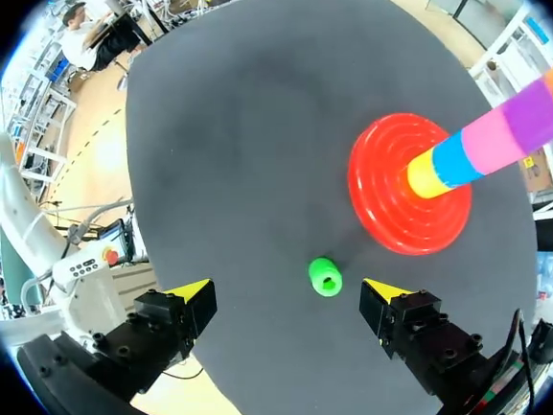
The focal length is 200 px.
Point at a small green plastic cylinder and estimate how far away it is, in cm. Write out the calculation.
Pixel: (326, 276)
Edge pixels: (311, 283), (338, 270)
Span in the image = sqrt((338 - 311)^2 + (283 - 270)^2) = 30 px
Physical span: about 2.4 cm
Depth = focal length * physical span / span in the image = 200 * 2.4 / 30 = 16.0 cm
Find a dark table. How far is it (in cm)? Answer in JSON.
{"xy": [240, 131], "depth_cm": 22.8}
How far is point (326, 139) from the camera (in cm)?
22.2
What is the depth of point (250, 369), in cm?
19.9
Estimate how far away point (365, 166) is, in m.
0.195
